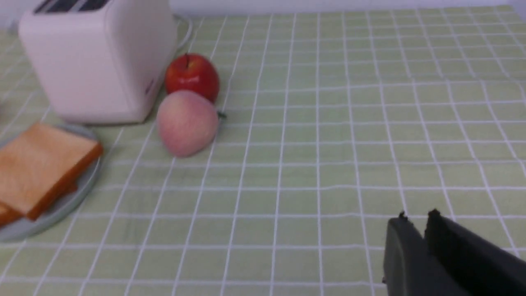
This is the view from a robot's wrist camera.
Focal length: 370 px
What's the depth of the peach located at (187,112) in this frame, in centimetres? 47
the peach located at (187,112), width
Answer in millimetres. 79
